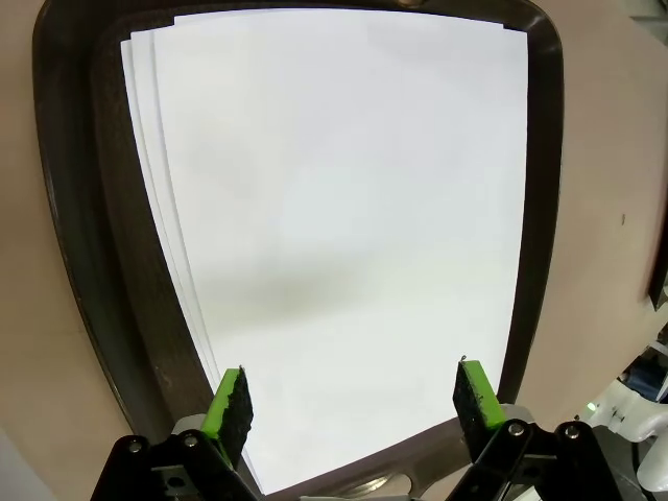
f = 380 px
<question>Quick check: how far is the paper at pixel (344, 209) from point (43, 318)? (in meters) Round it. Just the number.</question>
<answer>0.17</answer>
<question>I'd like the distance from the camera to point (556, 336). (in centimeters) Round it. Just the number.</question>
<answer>36</answer>
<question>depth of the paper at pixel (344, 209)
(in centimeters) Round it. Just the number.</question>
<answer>19</answer>
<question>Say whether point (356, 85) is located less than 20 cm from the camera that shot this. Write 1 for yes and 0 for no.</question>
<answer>1</answer>
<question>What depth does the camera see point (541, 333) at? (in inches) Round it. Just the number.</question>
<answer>13</answer>
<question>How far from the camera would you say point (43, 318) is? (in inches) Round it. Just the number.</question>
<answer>6</answer>
